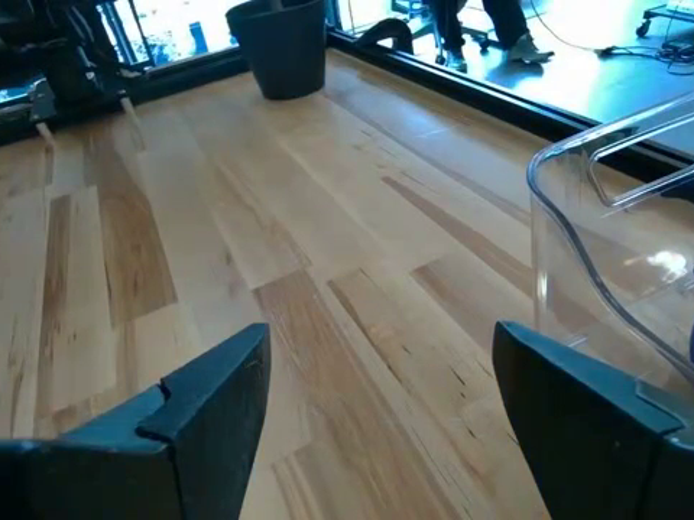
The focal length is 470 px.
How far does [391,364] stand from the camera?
0.791 ft

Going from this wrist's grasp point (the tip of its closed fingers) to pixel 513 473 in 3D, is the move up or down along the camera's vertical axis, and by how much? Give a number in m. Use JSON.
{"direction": "down", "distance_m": 0.068}

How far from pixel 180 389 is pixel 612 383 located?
67mm

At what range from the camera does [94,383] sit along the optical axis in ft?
0.853

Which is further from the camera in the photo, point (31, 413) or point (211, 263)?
point (211, 263)

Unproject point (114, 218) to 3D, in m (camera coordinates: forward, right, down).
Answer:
(0.403, -0.202, -0.036)

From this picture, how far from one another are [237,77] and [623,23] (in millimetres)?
3029

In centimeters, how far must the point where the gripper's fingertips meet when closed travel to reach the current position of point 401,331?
15.1

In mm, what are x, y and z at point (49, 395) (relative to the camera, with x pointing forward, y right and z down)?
(258, -167, 76)

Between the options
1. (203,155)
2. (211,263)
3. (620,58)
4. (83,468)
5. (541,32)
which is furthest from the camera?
(541,32)

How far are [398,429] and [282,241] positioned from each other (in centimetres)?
17.1

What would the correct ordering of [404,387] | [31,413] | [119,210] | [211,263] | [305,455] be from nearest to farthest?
1. [305,455]
2. [404,387]
3. [31,413]
4. [211,263]
5. [119,210]

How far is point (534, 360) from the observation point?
8.7 centimetres

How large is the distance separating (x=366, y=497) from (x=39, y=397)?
19.3cm

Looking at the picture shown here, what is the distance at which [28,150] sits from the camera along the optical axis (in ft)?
1.865

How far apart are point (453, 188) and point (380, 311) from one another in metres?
0.137

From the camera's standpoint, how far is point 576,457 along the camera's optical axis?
0.075 m

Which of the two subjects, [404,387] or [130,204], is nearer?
[404,387]

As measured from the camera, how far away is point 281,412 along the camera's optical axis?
22.8 centimetres

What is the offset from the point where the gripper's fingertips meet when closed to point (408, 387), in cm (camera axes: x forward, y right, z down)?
(12.0, 2.1, 4.4)

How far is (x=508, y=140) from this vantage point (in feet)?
1.328

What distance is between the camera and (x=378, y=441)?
0.210 metres

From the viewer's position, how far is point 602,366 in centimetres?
8.2

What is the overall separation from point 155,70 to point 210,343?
0.540 metres

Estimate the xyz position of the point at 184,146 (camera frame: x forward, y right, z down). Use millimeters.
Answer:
(503, -176, -122)

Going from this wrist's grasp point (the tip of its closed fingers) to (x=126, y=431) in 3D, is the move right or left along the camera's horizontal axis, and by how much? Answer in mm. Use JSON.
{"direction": "left", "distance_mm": 37}
